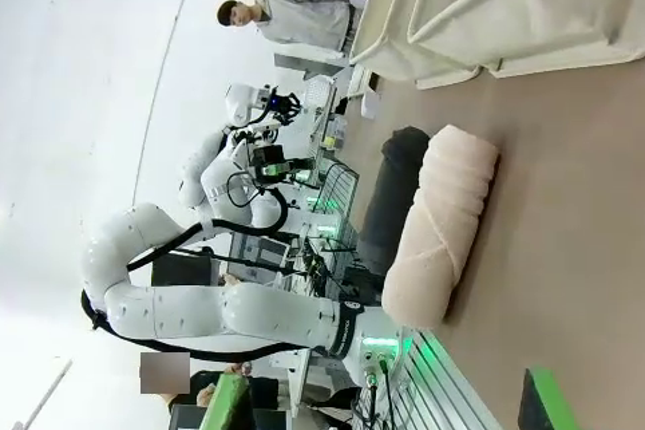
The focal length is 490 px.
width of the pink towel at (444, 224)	3.1 inches.
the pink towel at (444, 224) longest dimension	8.5 inches.
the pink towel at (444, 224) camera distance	19.6 inches.
